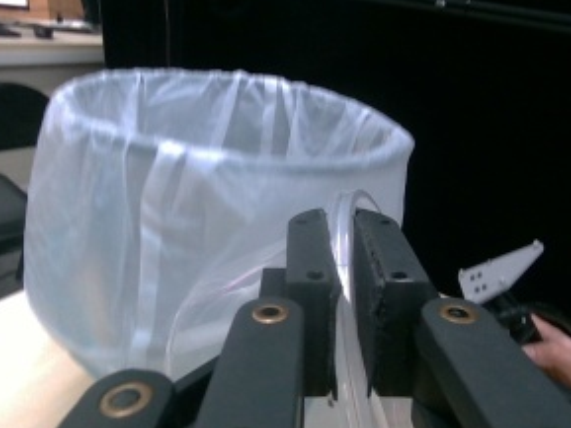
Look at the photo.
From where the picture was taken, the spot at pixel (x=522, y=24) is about 1052 mm away.
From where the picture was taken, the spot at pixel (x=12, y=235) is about 1051 mm away.
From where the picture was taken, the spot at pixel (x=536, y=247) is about 403 mm away.
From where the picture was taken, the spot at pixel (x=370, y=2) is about 1232 mm away.
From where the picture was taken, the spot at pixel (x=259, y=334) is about 66 mm away.
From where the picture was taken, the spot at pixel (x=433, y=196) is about 1305 mm away.
